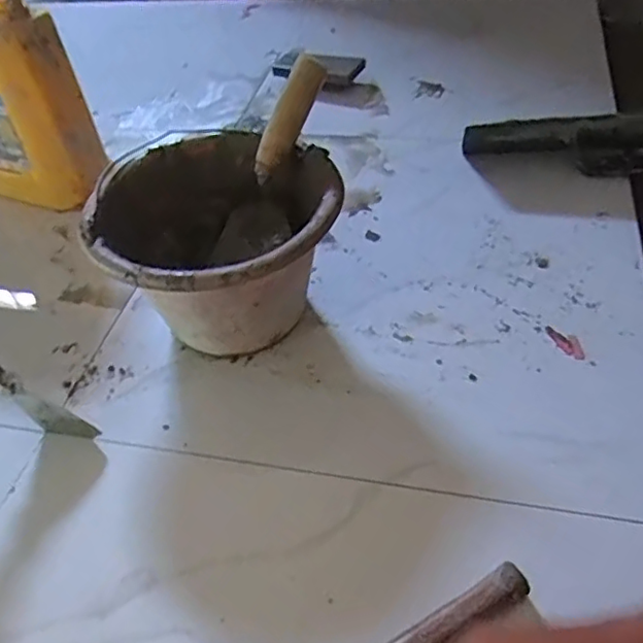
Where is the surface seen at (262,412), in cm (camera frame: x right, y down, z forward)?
(-6.0, 9.2, 64.5)

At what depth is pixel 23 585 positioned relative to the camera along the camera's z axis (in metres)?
0.533

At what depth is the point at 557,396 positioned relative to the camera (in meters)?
0.632

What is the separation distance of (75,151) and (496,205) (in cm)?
57.2

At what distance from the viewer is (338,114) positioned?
1076 millimetres

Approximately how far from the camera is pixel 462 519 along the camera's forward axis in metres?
0.556

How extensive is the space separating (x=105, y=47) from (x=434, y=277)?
4.244 feet

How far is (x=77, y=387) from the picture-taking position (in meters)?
0.694

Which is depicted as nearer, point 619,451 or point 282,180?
point 619,451

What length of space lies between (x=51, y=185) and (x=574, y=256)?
2.308 feet

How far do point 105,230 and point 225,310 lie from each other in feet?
0.490

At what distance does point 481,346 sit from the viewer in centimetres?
68.5

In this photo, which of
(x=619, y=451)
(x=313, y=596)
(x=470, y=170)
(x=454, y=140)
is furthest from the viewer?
(x=454, y=140)

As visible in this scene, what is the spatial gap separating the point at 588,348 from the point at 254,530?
38.6 cm

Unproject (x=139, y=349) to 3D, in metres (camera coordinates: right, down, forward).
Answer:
(-0.203, 0.032, 0.719)

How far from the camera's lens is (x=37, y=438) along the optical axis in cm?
64.2

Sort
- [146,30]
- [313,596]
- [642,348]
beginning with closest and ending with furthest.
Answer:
[313,596], [642,348], [146,30]

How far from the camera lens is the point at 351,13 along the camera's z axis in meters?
1.428

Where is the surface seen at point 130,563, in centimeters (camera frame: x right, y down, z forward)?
(-16.1, 20.4, 54.3)

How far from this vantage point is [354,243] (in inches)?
32.54

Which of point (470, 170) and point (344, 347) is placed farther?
point (470, 170)

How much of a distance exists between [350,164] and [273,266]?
0.435 meters
